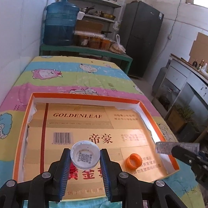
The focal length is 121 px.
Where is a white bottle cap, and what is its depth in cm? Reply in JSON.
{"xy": [85, 157], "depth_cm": 12.1}
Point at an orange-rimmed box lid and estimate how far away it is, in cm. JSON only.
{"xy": [88, 96], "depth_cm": 30.3}
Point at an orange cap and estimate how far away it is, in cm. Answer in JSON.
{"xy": [134, 160], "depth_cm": 21.5}
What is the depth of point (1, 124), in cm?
22.2
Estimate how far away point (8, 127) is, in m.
0.221
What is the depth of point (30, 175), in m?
0.165
